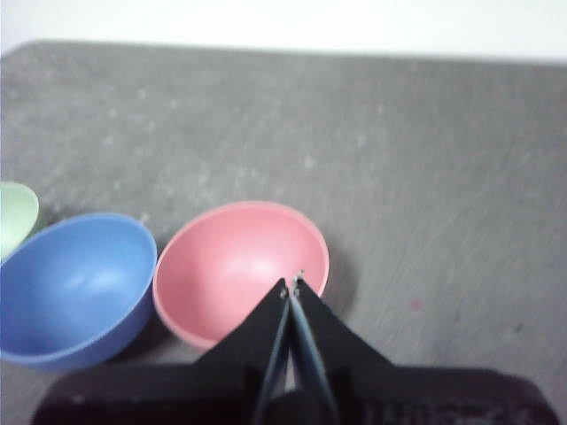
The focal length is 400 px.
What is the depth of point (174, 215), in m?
0.487
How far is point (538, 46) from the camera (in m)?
0.677
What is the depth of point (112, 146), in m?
0.595
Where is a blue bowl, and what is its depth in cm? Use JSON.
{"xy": [75, 294], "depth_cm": 39.7}
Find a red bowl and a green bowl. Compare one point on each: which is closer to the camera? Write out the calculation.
Red bowl: pixel (223, 261), depth: about 40.4 cm
Green bowl: pixel (20, 220), depth: about 45.2 cm
Depths: 40.4 < 45.2
Closer to the camera: red bowl
